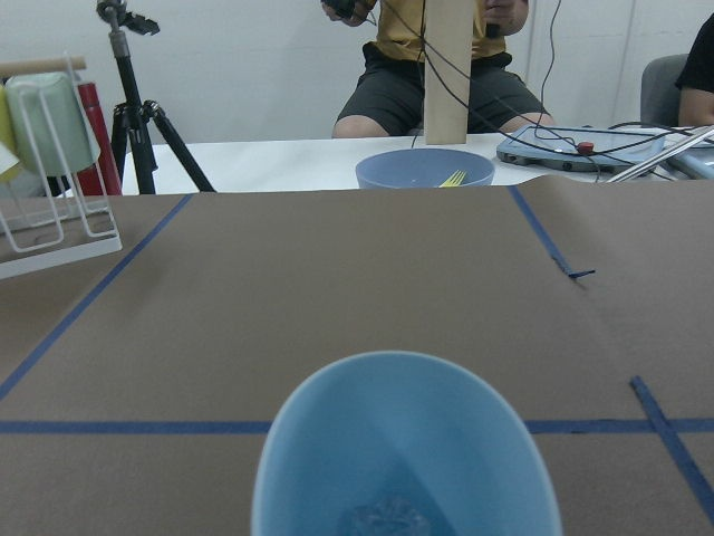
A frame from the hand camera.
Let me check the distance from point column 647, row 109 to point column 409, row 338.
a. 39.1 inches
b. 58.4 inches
b
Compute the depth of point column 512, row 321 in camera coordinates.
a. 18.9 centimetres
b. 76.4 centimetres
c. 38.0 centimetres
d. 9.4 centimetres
c
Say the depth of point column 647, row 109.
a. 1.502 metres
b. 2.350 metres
a
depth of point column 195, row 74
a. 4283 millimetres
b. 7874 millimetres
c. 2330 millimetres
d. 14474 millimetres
c
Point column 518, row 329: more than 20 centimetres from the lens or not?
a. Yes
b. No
a
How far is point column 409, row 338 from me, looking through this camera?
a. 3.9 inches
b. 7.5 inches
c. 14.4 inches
c
